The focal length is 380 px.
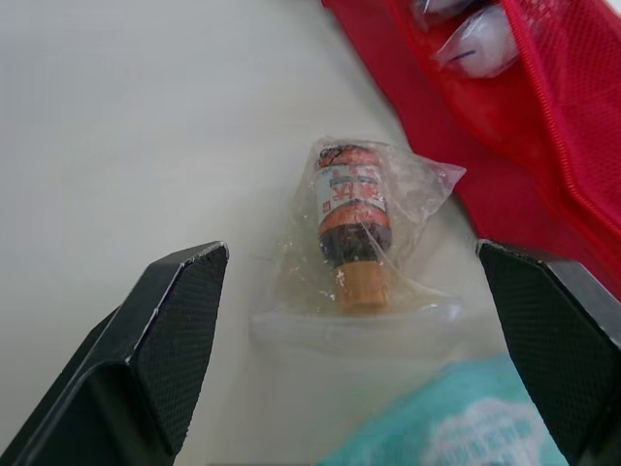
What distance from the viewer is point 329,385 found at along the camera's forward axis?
119mm

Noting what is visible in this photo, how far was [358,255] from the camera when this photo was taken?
0.433 ft

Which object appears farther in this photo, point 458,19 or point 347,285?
point 458,19

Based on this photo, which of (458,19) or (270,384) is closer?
(270,384)

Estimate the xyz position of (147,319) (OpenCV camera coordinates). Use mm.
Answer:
(-26, 14, 61)

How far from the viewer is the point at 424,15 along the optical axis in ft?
0.631

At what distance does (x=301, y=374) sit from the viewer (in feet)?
0.395

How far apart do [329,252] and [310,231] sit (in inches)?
0.54

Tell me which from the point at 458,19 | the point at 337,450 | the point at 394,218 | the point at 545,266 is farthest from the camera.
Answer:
the point at 458,19

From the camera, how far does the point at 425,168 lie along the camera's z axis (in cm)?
15.2

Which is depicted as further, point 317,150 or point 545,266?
point 317,150

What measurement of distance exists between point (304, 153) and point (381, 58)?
6.9 cm

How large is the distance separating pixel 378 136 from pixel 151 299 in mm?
134

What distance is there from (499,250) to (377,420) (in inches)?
2.48

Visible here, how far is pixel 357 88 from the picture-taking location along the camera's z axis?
18.5 cm

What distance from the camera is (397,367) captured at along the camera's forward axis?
0.124 meters

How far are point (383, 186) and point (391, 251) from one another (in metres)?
0.025

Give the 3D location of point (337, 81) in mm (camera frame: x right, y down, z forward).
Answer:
(13, -74, 185)

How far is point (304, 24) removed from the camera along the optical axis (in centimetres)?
19.9

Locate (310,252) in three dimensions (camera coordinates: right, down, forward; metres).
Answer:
(0.000, 0.008, 0.141)

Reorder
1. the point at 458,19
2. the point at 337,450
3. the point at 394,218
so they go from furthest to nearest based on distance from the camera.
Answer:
the point at 458,19
the point at 394,218
the point at 337,450

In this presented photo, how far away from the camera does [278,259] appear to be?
138 millimetres
